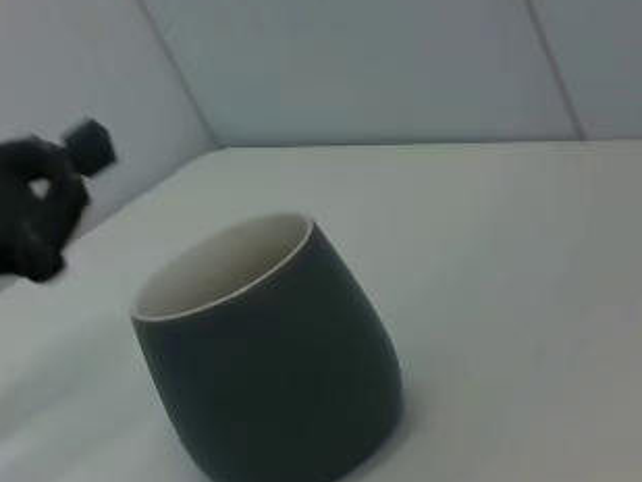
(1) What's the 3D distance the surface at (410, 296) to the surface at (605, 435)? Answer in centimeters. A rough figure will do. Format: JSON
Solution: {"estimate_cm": 18}
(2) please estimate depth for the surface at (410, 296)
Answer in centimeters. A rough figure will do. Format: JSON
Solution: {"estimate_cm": 61}
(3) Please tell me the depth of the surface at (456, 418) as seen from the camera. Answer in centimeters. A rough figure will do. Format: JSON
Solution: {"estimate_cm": 49}
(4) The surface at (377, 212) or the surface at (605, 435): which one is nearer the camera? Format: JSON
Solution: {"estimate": "surface at (605, 435)"}
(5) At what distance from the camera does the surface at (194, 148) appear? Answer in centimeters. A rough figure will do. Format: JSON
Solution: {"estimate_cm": 99}
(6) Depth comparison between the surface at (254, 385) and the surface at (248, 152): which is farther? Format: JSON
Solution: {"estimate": "surface at (248, 152)"}
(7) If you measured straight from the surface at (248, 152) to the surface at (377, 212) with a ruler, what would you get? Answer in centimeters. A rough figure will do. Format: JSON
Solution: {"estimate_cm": 25}
